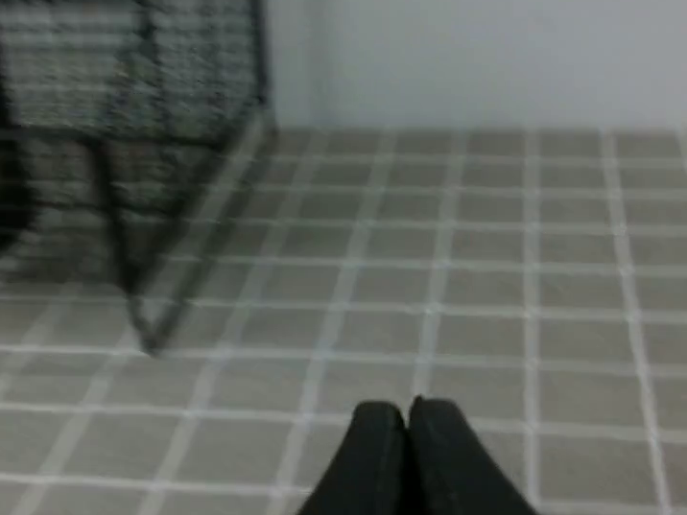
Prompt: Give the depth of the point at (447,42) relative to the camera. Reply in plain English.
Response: Looks like 55.2 cm.

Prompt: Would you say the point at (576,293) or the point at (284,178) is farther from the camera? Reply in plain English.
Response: It would be the point at (284,178).

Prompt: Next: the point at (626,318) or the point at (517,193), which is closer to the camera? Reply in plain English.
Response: It's the point at (626,318).

